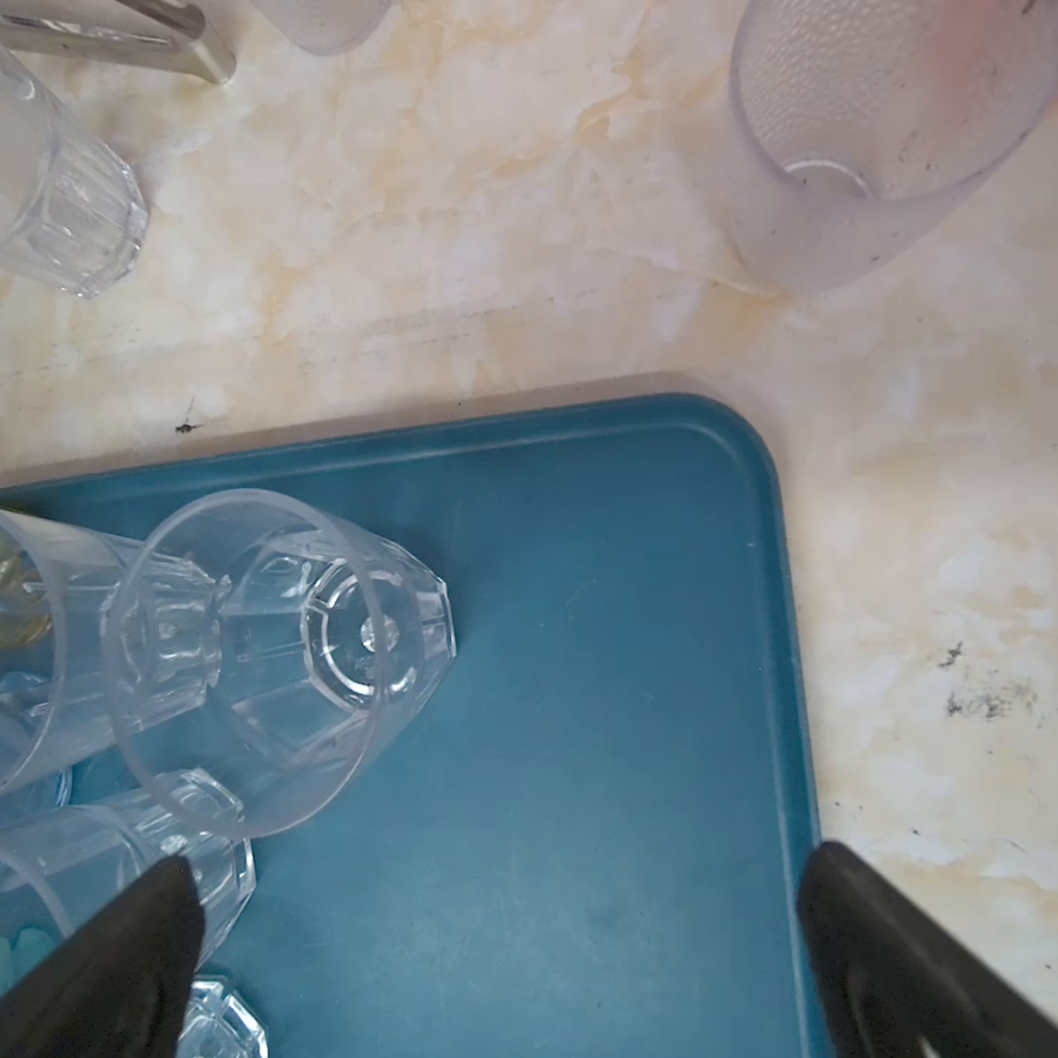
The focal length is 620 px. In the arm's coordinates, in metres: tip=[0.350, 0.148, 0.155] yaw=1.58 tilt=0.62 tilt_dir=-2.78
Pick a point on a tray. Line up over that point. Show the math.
Tray: pixel (516, 930)
Spot straight below the gripper: (598, 726)
Error right in the picture ~ -0.031 m
Error up in the picture ~ -0.073 m
Picture right, in the arm's axes = (cos(yaw), sin(yaw)) = (cos(1.58), sin(1.58)) = (-0.009, 1.000)
Picture up, in the arm's axes = (-sin(yaw), cos(yaw)) = (-1.000, -0.009)
Move = error right * picture right + error up * picture up = -0.031 * (-0.009, 1.000) + (-0.073) * (-1.000, -0.009) = (0.073, -0.030) m
Target = tip + move = (0.350, 0.148) + (0.073, -0.030) = (0.423, 0.118) m
Distance to move = sqrt(0.073**2 + (-0.030)**2) = 0.079 m
Already lined up (within 0.02 m)? 0.079 >= 0.02, so no
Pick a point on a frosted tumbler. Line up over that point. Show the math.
Frosted tumbler: pixel (23, 171)
Spot straight below the gripper: (598, 726)
Error right in the picture ~ -0.210 m
Error up in the picture ~ 0.193 m
Picture right, in the arm's axes = (cos(yaw), sin(yaw)) = (cos(1.58), sin(1.58)) = (-0.009, 1.000)
Picture up, in the arm's axes = (-sin(yaw), cos(yaw)) = (-1.000, -0.009)
Move = error right * picture right + error up * picture up = -0.210 * (-0.009, 1.000) + 0.193 * (-1.000, -0.009) = (-0.191, -0.212) m
Target = tip + move = (0.350, 0.148) + (-0.191, -0.212) = (0.159, -0.064) m
Distance to move = sqrt((-0.191)**2 + (-0.212)**2) = 0.285 m
Already lined up (within 0.02 m)? 0.285 >= 0.02, so no
